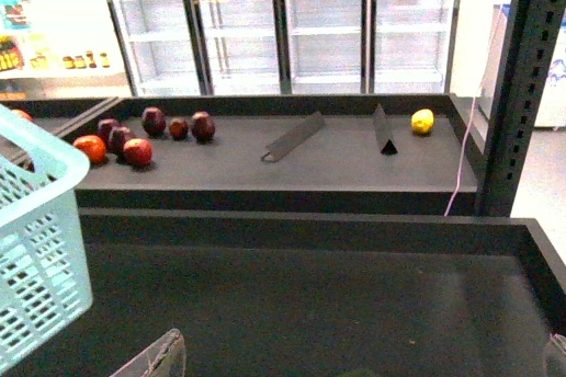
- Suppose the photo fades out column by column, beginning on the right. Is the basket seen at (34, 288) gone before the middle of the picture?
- no
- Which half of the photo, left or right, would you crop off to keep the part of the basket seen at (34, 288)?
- right
